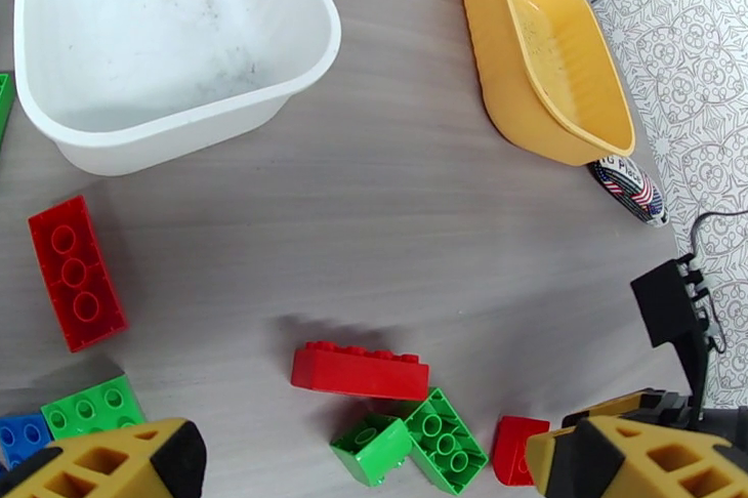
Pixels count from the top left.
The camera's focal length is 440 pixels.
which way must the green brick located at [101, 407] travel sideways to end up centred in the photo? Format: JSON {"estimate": "right"}
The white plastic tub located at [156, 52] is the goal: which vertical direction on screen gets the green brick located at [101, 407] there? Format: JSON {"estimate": "up"}
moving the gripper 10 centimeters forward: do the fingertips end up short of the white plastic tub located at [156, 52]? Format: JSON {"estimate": true}
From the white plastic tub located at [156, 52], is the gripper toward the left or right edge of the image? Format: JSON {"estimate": "right"}
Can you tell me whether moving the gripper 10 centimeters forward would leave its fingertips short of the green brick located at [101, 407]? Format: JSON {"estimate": false}
